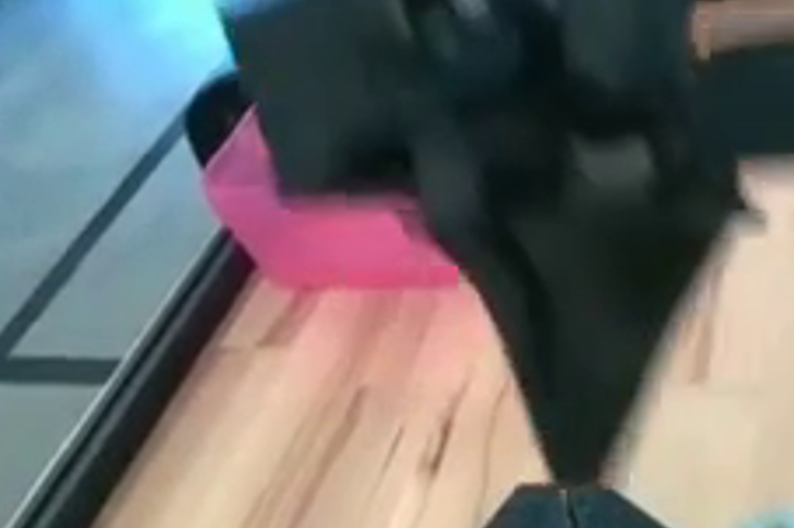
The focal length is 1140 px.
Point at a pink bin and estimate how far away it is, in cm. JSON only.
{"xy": [330, 243], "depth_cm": 53.9}
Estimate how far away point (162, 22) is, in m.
3.371
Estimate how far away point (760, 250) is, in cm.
49.1
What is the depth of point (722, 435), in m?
0.420
